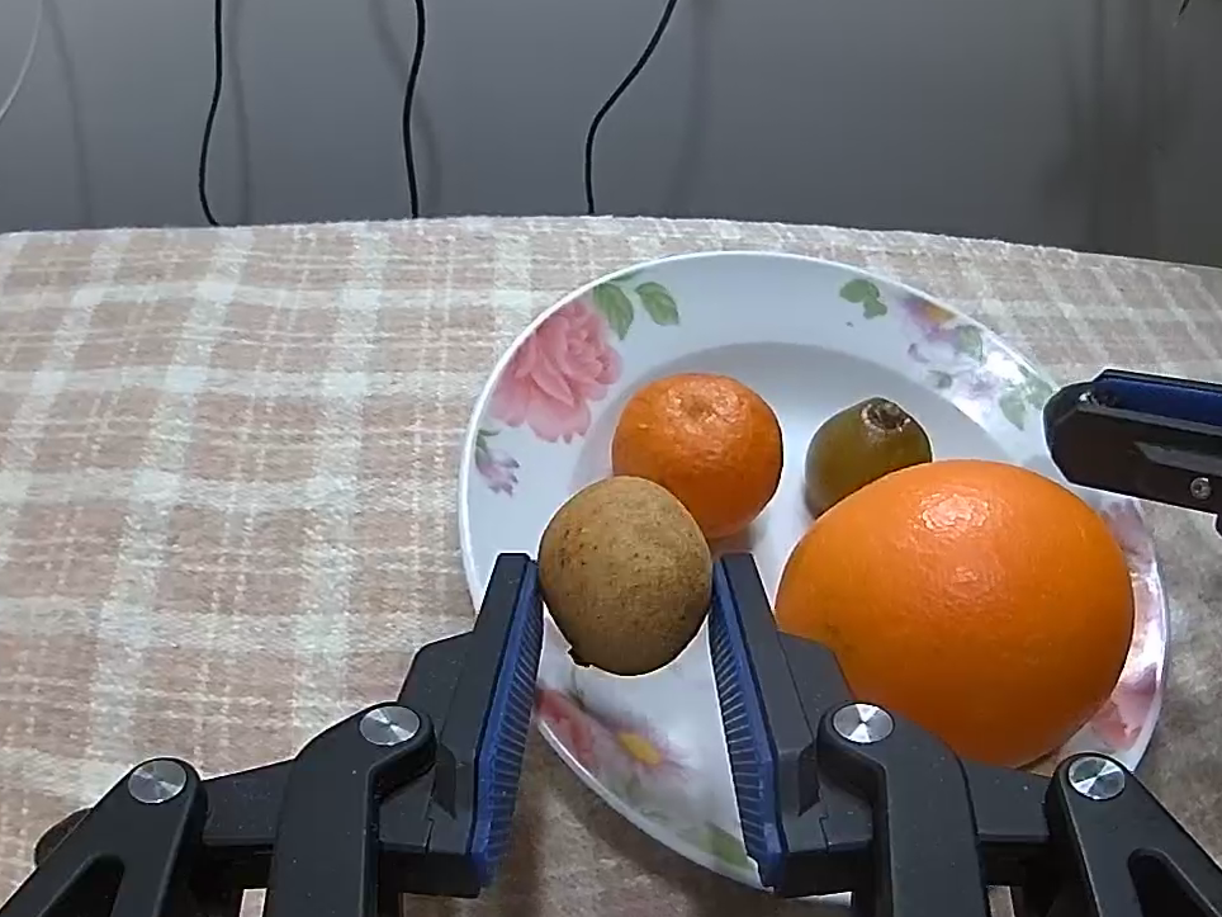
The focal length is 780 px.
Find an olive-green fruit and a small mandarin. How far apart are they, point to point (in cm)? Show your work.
Olive-green fruit: pixel (866, 438), depth ≈ 18.0 cm
Small mandarin: pixel (699, 448), depth ≈ 16.5 cm
Difference in the image plane ≈ 4.2 cm
Depth difference = 18.0 - 16.5 = 1.5 cm
Straight-line distance = sqrt(difference in the image plane^2 + depth difference^2) = sqrt(4.2^2 + 1.5^2) = 4.5 cm
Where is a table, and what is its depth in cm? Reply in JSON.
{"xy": [132, 448], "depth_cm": 17.6}
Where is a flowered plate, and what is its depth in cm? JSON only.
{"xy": [767, 293], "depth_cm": 22.2}
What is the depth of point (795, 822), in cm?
6.7
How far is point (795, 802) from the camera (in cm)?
7.0
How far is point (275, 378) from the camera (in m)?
0.204
